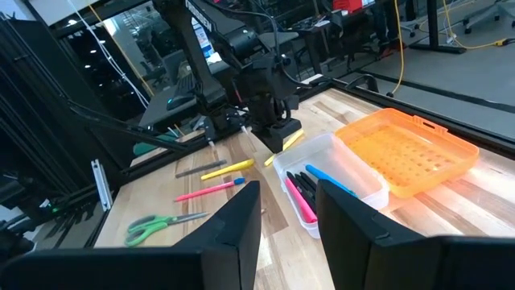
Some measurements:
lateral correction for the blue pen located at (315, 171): Right 8.4 centimetres
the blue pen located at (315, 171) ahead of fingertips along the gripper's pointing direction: 32.6 centimetres
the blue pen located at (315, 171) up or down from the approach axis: Down
